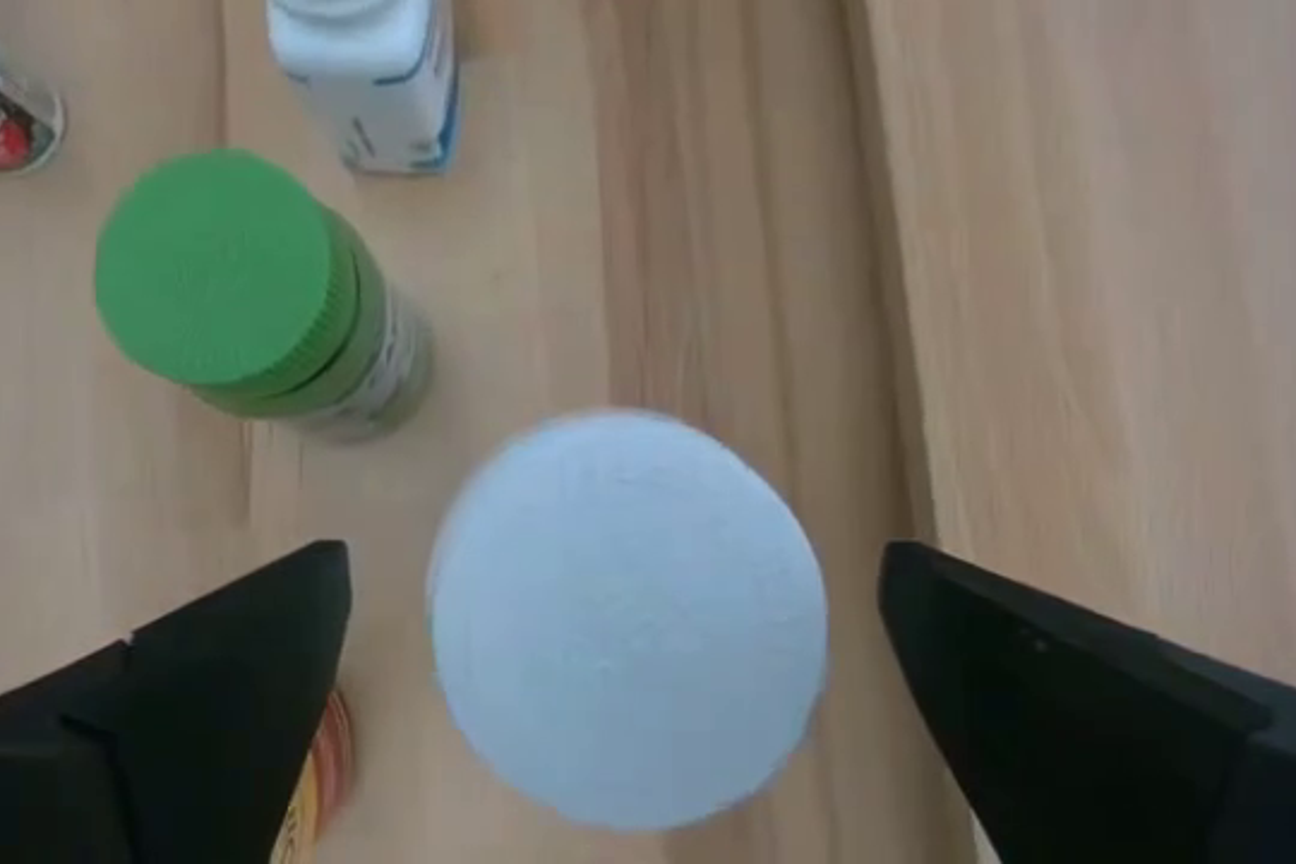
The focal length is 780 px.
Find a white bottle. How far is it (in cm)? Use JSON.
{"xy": [361, 49], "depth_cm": 17.5}
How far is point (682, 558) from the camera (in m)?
0.10
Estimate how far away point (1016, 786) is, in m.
0.08
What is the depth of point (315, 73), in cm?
18.2
